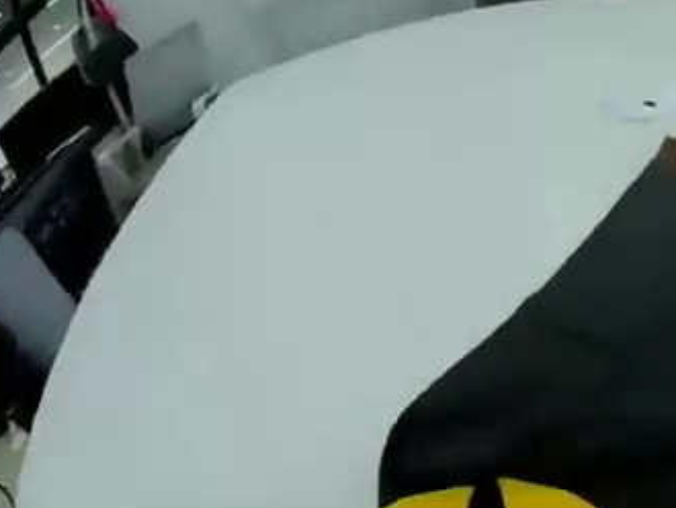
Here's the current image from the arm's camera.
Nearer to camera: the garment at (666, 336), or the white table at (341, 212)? The garment
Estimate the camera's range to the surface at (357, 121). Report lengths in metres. 0.379 metres
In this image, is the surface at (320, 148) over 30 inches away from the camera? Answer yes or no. No
